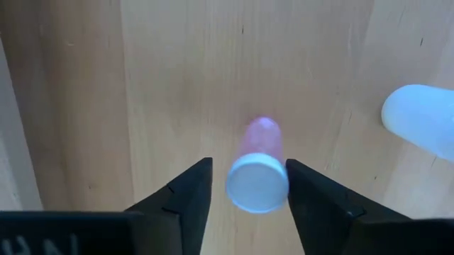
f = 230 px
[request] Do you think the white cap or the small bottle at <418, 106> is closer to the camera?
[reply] For the white cap versus the small bottle at <418, 106>, closer to the camera is the white cap.
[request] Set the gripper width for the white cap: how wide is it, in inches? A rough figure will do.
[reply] A grasp on the white cap requires a jaw opening of about 1 inch.
